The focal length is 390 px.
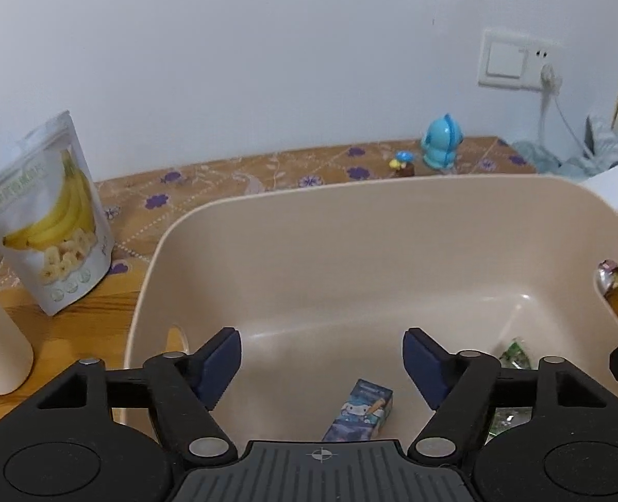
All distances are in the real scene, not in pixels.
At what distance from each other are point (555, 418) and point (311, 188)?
18.9cm

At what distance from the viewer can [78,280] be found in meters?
0.315

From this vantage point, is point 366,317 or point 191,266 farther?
point 366,317

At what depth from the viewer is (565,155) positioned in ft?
2.069

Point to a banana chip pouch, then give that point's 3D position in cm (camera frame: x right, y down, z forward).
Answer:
(49,215), at (-22.7, -2.9, 27.9)

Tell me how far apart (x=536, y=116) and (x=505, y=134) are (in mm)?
75

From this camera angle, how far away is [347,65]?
460 mm

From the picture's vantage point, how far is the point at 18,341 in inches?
9.78

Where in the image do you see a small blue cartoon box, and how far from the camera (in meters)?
(361, 411), 0.217 meters

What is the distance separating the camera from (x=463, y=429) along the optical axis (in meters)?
0.065

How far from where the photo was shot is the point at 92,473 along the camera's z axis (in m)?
0.049

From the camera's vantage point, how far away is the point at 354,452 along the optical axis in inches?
2.39

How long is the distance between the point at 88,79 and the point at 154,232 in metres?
0.225

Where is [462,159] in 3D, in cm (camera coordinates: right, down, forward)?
(21.5, -12.9, 50.1)

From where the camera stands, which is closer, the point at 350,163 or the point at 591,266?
the point at 591,266

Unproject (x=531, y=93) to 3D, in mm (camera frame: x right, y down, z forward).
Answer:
(373, -265, 529)

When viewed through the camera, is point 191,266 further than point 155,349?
Yes

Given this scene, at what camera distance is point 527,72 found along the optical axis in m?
0.497

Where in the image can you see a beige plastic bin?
(273, 236)

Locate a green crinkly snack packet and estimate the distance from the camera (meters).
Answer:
[515,354], 0.229 meters

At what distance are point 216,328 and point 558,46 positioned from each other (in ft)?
2.153

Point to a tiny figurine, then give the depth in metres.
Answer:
(402, 164), 0.454 metres
